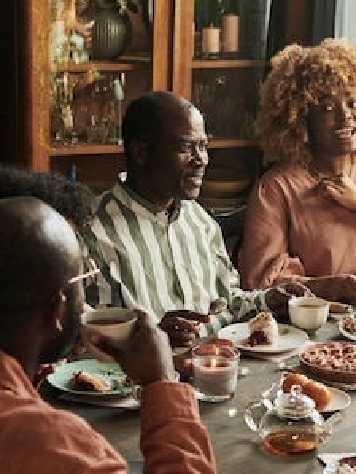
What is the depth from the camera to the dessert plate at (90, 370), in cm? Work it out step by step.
Edge pixels: (45, 378), (131, 387)
True size across the view ≈ 17.0 cm
Size in the image = √((131 − 45)² + (387 − 378)²) = 86 px
Focal length ≈ 1240 px
Depth = focal length × true size ÷ size in the image = 1240 × 17.0 ÷ 86 = 245.1 cm
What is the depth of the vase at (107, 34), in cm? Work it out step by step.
Edge pixels: (109, 7), (109, 60)
True size across the view ≈ 17.3 cm
Size in the image = 60 − 7 = 53 px
Depth = focal length × true size ÷ size in the image = 1240 × 17.3 ÷ 53 = 404.8 cm
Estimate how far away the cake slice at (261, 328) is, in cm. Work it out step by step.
Edge pixels: (263, 311), (263, 345)
True size across the view ≈ 7.2 cm
Size in the image = 345 − 311 = 34 px
Depth = focal length × true size ÷ size in the image = 1240 × 7.2 ÷ 34 = 262.6 cm
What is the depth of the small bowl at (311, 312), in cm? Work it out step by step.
Edge pixels: (287, 312), (329, 312)
True size across the view ≈ 9.4 cm
Size in the image = 329 − 287 = 42 px
Depth = focal length × true size ÷ size in the image = 1240 × 9.4 ÷ 42 = 277.5 cm
